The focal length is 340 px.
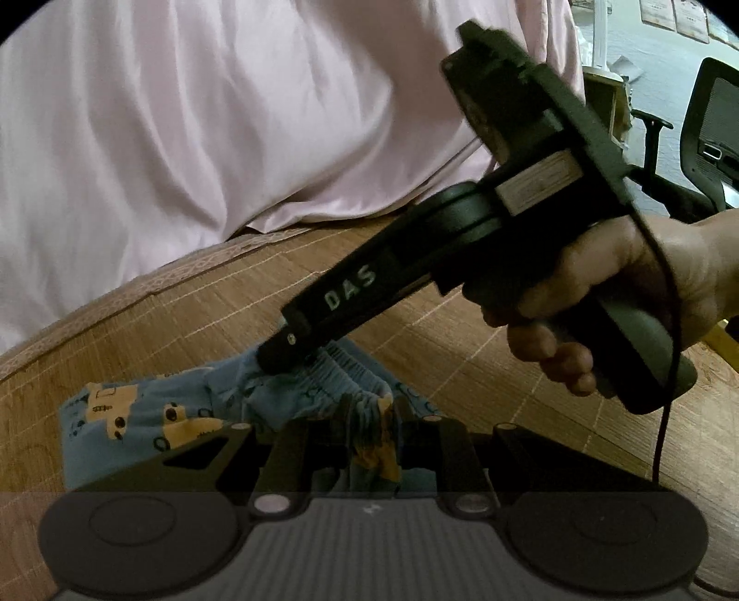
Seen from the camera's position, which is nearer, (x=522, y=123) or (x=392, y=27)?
(x=522, y=123)

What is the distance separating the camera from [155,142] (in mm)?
280

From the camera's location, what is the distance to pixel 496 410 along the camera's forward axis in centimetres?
22.9

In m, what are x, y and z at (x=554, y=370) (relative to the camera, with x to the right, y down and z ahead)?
(0.082, 0.025, 0.139)

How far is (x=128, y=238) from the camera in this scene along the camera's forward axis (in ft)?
1.068

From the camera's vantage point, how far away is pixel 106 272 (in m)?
0.318

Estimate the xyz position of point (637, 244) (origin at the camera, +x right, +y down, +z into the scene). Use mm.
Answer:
(106, -28, 106)

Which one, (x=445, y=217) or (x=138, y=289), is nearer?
(x=445, y=217)

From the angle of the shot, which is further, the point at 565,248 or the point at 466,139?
the point at 466,139

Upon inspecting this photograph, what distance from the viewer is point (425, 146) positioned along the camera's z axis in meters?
0.390

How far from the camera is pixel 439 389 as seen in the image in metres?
0.245

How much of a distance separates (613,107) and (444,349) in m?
0.767

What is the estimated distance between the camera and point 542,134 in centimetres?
10.0

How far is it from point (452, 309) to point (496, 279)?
0.653 feet

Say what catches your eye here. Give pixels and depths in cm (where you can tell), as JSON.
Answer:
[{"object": "pale pink sheet", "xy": [231, 115], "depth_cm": 31.6}, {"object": "thin red cable", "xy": [665, 415]}, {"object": "black office chair", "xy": [711, 125]}, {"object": "woven bamboo mat", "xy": [461, 351], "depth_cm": 28.1}]

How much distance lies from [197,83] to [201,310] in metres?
0.256

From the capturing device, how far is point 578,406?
232 millimetres

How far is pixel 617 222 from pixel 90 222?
45.2 centimetres
